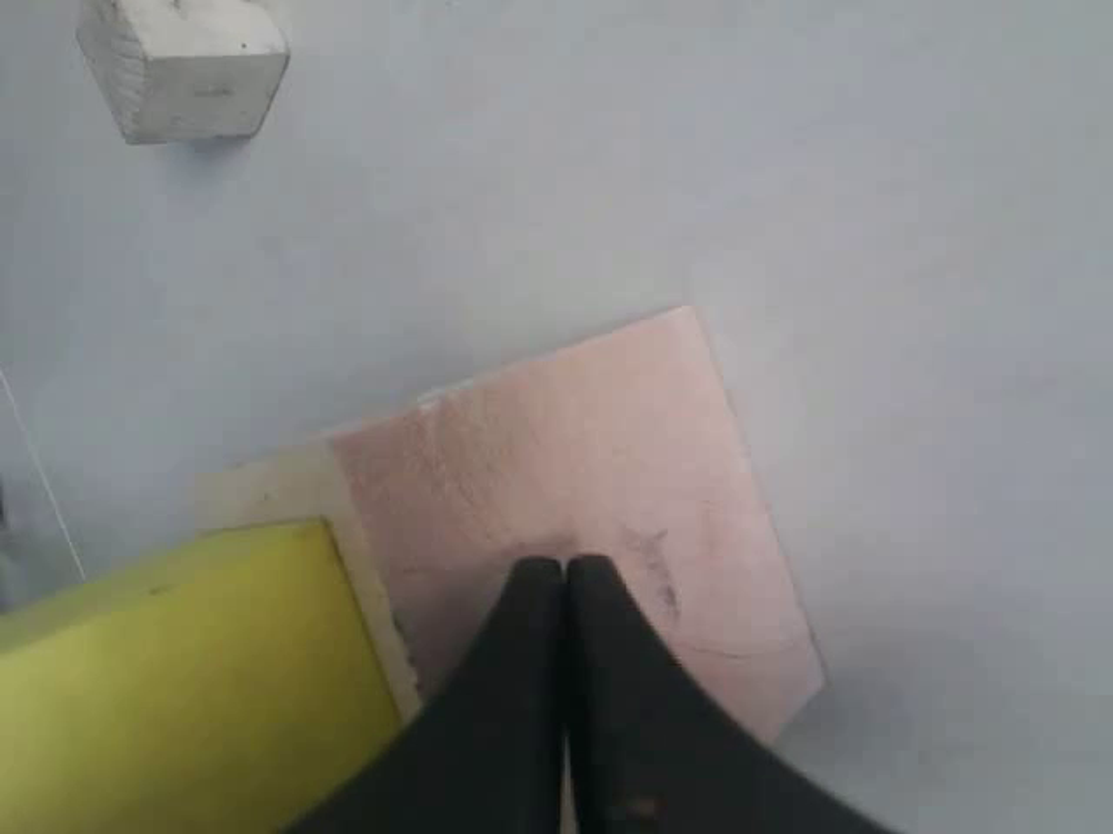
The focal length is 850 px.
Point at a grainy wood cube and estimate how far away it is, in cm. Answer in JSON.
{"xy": [186, 70], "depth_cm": 23.1}
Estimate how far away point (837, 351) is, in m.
0.144
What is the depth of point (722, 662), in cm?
14.8
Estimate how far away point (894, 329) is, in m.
0.136
